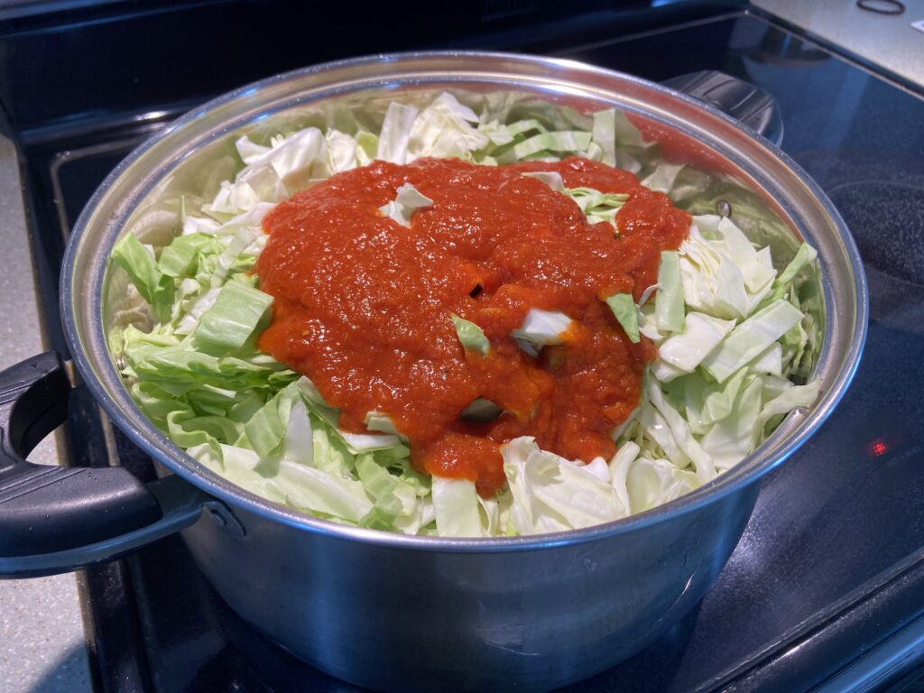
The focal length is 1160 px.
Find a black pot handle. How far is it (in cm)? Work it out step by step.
Location: (734, 100)
Edges: (671, 77), (781, 124)
Size in the image = √((781 - 671)² + (124 - 77)²) = 120 px
Actual size ≈ 5.4 cm
Depth = focal length · actual size / size in the image = 1160 · 5.4 / 120 = 52.2 cm
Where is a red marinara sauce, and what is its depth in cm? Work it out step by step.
Location: (477, 276)
Edges: (260, 283), (651, 346)
Size in the image = √((651 - 260)² + (346 - 283)²) = 396 px
Actual size ≈ 14.6 cm
Depth = focal length · actual size / size in the image = 1160 · 14.6 / 396 = 42.8 cm
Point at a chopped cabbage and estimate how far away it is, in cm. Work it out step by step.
Location: (373, 475)
Edges: (112, 337), (816, 337)
Size in the image = 816 - 112 = 704 px
Actual size ≈ 26.5 cm
Depth = focal length · actual size / size in the image = 1160 · 26.5 / 704 = 43.7 cm
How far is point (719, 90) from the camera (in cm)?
53.4
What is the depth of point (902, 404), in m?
0.507
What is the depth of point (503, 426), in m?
0.418
